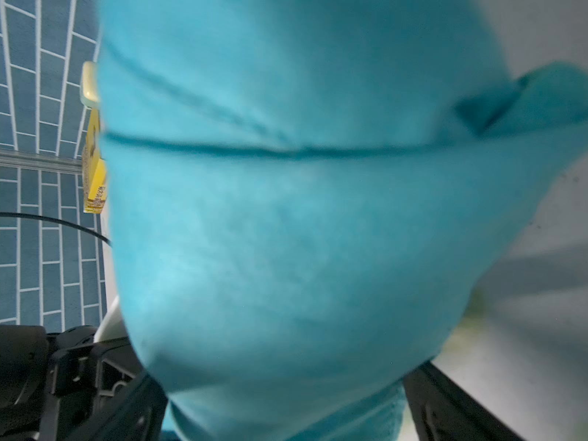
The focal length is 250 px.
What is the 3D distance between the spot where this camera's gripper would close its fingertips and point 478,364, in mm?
84

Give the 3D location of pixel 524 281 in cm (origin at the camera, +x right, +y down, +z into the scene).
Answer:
(8.8, 2.2, 10.0)

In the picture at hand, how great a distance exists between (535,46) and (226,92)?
122 mm

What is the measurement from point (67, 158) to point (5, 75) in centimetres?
29.5

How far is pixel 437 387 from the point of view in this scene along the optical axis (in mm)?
73

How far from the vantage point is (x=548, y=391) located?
0.095m

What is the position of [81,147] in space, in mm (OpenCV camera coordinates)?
(-628, -201, 694)

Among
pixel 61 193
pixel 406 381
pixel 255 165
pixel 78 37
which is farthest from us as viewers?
pixel 61 193

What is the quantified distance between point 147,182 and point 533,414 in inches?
5.90

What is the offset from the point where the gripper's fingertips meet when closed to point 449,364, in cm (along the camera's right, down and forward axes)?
(7.5, 0.8, 2.1)

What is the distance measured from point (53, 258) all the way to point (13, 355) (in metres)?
0.679

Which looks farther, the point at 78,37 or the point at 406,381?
the point at 78,37

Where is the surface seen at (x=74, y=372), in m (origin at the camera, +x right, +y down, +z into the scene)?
(-0.139, 0.089, 0.146)

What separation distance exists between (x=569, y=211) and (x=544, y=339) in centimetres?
4.4

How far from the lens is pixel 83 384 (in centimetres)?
14.7

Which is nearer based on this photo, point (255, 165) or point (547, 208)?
point (255, 165)

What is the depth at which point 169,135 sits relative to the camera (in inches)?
1.89

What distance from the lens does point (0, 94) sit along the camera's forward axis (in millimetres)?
492

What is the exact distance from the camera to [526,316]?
9.9 cm

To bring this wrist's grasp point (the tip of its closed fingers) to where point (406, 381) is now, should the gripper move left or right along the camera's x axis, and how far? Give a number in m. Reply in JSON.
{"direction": "right", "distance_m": 0.045}

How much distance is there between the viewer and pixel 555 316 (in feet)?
0.309

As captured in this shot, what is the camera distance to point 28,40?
0.426 m

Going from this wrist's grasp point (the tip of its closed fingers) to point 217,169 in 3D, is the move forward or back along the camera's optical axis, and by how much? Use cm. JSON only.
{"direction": "back", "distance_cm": 4.7}

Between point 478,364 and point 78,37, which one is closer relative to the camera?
point 478,364

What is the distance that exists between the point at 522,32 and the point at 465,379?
132 millimetres

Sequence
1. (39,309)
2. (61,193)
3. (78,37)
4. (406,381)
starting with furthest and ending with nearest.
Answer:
(61,193), (39,309), (78,37), (406,381)

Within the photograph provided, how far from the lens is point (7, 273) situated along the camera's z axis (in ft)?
1.852
